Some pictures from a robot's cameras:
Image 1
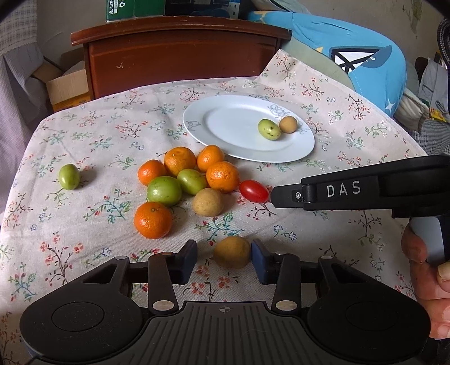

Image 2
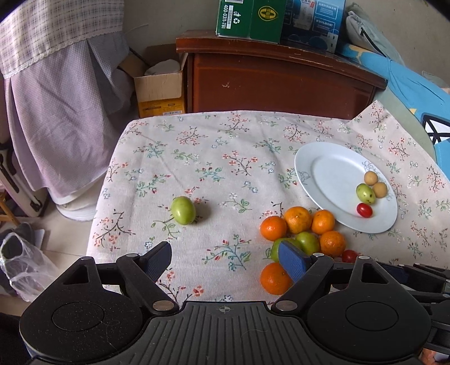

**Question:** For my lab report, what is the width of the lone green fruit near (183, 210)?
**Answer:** I'd say 1.1 in.

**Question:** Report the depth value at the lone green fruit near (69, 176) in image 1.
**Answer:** Maybe 7.3 in.

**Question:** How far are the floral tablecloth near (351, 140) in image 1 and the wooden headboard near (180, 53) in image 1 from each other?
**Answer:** Straight line: 15.3 in.

